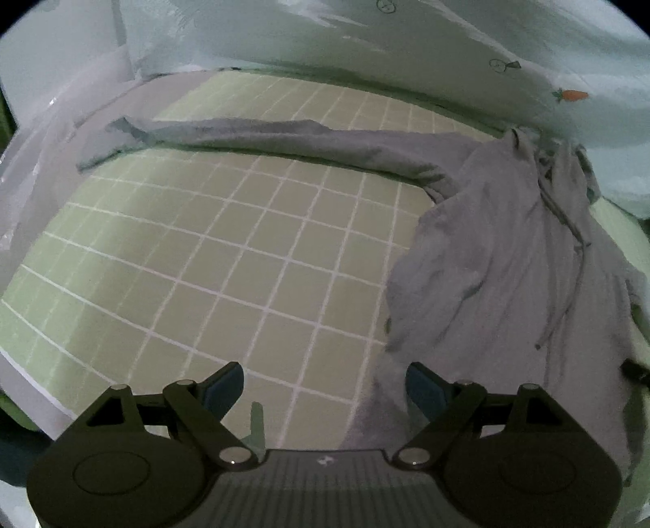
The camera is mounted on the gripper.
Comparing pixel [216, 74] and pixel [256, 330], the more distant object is pixel [216, 74].
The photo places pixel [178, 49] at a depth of 41.8cm.
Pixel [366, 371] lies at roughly 19.9cm from the camera.
